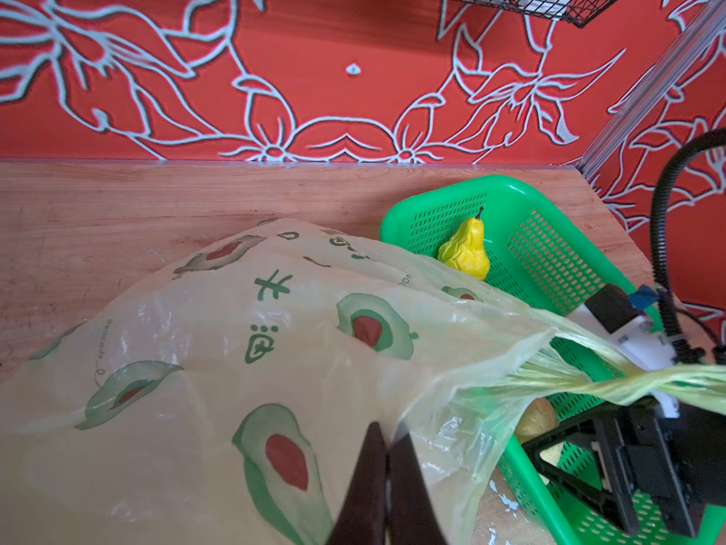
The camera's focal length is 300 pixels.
- camera to point <239, 183> distance pls
- 46.1 cm
- Is point <694, 481> less than 29 cm out from the lens?
- yes
- What's the as-the-crow-flies distance from point <239, 183> to point <694, 481>?
- 53.6 cm
- Say whether point <647, 77> sits closer to the lens than point <719, 402> does.
- no
- Checking: how far is point <268, 96> from my camera right now?
- 43.3 cm
- Tell me the distance from the camera to point <369, 223>.
- 46.1 cm
